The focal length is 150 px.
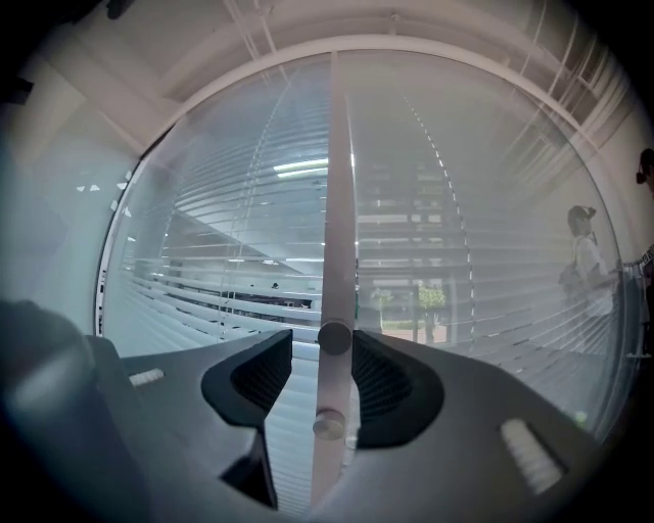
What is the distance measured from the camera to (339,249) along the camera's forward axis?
148 millimetres

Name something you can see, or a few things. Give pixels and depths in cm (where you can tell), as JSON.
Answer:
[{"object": "small round grey knob", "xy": [334, 336], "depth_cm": 12.3}, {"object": "white vertical window post", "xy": [334, 184]}]

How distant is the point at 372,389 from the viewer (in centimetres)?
6.5

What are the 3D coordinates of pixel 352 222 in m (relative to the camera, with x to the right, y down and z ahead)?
(0.029, -0.037, 0.154)

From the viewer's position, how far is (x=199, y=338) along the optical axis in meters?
0.198

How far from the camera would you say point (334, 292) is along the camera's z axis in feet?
0.453

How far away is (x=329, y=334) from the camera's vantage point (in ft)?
0.407

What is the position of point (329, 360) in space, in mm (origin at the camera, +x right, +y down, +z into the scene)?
(5, 87, 119)

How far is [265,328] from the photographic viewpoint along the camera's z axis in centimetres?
17.4

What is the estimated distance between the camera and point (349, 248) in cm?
14.6

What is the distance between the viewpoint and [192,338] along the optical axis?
0.202 metres
